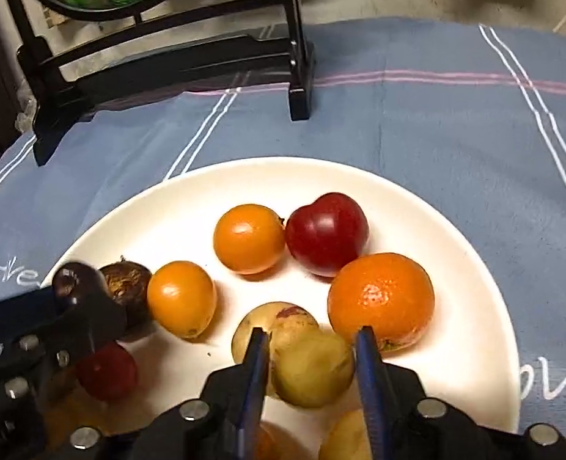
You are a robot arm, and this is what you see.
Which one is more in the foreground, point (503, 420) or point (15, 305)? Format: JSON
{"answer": "point (503, 420)"}

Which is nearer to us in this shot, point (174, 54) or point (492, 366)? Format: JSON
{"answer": "point (492, 366)"}

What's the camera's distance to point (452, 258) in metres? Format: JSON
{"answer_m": 0.16}

